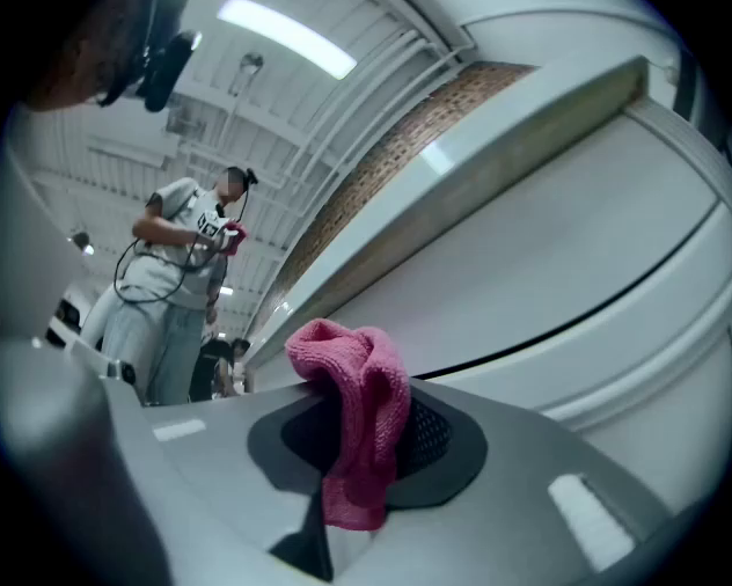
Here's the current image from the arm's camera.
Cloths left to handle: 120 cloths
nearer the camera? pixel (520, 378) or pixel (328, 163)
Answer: The nearer to the camera, of pixel (520, 378) and pixel (328, 163), is pixel (520, 378).
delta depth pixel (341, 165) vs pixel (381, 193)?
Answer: The additional distance from the camera to pixel (341, 165), beyond pixel (381, 193), is 1511mm.
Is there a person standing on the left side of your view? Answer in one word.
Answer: Yes
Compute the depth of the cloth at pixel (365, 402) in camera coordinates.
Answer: The cloth at pixel (365, 402) sits 79mm from the camera.
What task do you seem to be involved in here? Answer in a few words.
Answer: Handling or folding cloths
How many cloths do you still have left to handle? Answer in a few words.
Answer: 120 cloths
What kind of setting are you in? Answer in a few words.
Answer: Indoor workspace with exposed ceiling pipes
